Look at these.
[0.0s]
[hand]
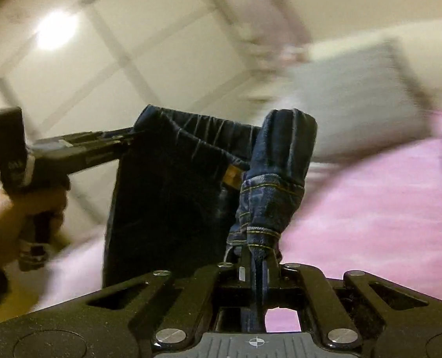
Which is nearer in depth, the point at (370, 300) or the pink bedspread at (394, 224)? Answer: the point at (370, 300)
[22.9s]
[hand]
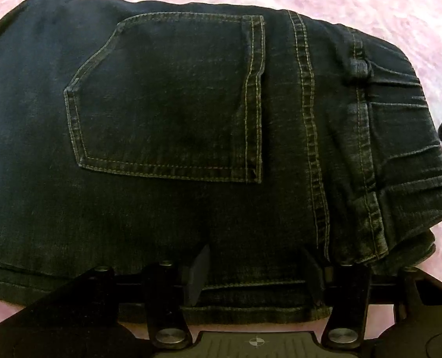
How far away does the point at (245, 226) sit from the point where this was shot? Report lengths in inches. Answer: 5.6 inches
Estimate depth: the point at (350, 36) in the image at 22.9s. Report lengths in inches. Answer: 6.9 inches
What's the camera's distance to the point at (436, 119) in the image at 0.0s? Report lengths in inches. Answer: 24.7 inches
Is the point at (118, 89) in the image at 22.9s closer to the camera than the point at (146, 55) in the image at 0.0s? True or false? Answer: true
